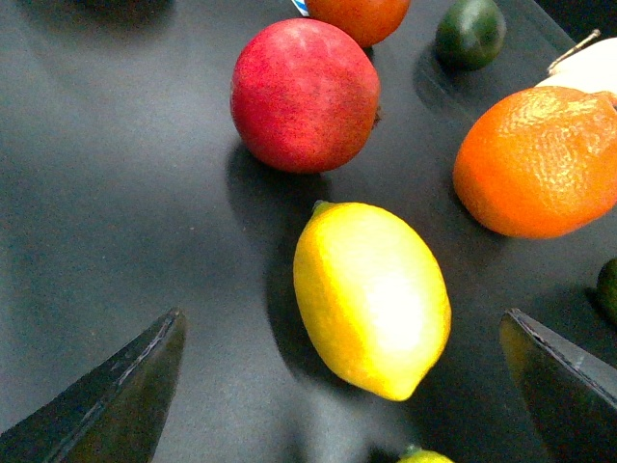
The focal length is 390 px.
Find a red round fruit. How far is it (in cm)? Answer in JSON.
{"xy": [303, 92], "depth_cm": 16.6}
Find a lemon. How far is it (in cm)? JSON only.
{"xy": [370, 299], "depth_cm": 14.0}
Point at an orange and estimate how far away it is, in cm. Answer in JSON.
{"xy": [541, 159], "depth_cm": 20.6}
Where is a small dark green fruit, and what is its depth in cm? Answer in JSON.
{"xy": [469, 30], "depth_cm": 31.4}
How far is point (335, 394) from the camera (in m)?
0.169
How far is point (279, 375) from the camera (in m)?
0.166
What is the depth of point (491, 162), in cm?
22.3
